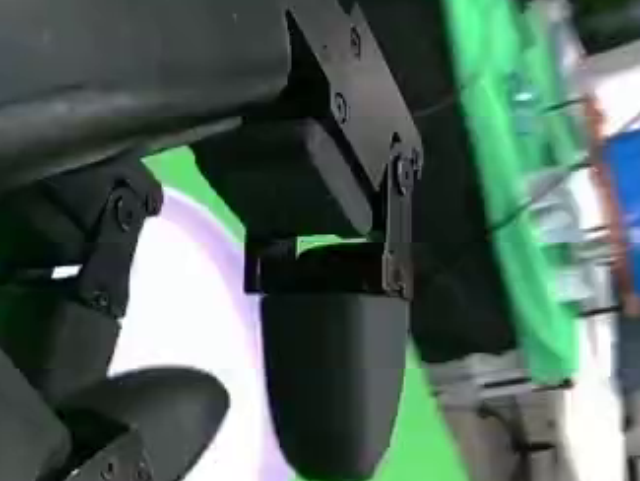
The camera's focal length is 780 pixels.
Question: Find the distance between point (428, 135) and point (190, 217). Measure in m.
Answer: 0.586

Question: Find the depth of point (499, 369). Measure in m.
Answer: 1.059

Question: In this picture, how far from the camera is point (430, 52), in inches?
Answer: 36.0

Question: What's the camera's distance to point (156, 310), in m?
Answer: 0.377

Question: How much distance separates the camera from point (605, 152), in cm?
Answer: 105.6

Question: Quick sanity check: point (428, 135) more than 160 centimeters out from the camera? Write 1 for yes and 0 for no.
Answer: 0

